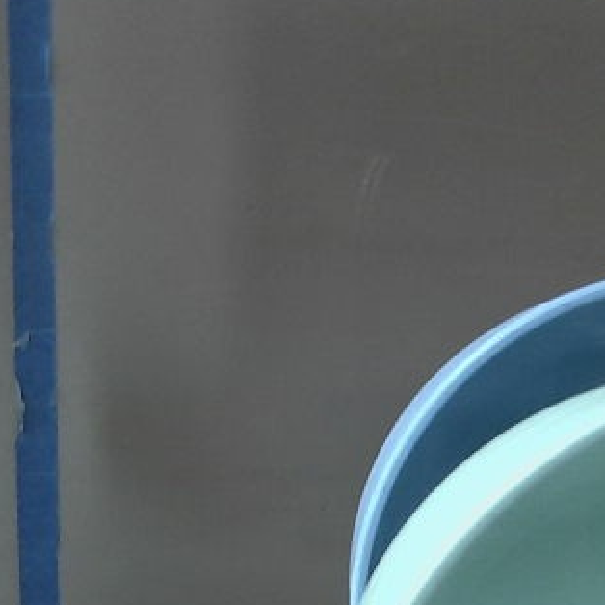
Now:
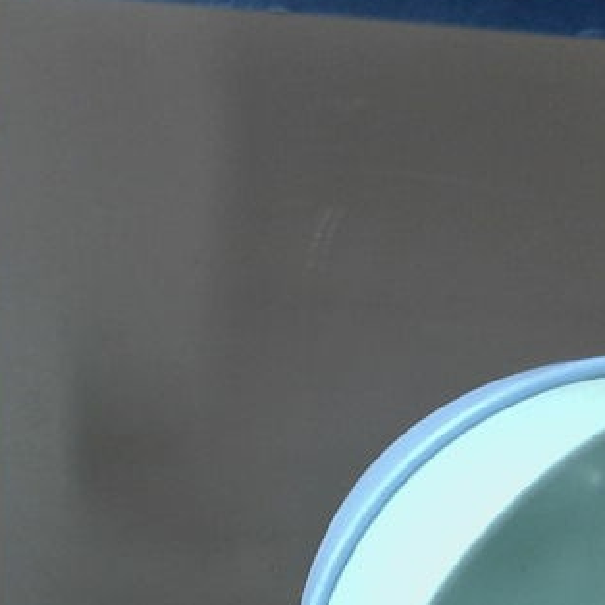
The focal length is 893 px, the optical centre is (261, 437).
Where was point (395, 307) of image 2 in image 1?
[441, 250]
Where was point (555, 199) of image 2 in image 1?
[595, 143]
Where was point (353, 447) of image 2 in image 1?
[402, 388]
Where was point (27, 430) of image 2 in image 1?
[90, 374]
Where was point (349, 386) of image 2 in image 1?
[397, 327]
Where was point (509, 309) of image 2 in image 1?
[551, 250]
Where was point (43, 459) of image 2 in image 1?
[105, 401]
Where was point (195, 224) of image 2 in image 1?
[248, 172]
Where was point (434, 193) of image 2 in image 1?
[477, 139]
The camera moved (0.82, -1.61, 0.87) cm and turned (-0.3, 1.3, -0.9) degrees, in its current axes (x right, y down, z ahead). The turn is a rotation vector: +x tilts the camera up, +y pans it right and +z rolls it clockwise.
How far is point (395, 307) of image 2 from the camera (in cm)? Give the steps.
Same point in image 1: (441, 250)
Lens distortion: small
Corrected for the turn = (441, 250) rotated by (0.3, -1.3, 0.9) degrees = (423, 249)
Shift in y = 249 - 307 = -58 px
Pixels from centre = 249 - 437 = -188 px
Depth = (focal length · move down - pixels from centre · move ahead) / shift = (893 · (-1.61) - (-188) · 0.87) / (-58) = (-1437.73 - (-163.56)) / (-58) = -1274.17 / (-58) = 22.0 cm
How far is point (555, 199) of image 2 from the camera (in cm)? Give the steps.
Same point in image 1: (595, 143)
Lens distortion: small
Corrected for the turn = (595, 143) rotated by (0.3, -1.3, 0.9) degrees = (577, 145)
Shift in y = 145 - 199 = -54 px
Pixels from centre = 145 - 437 = -292 px
Depth = (focal length · move down - pixels from centre · move ahead) / shift = (893 · (-1.61) - (-292) · 0.87) / (-54) = (-1437.73 - (-254.04)) / (-54) = -1183.69 / (-54) = 21.9 cm
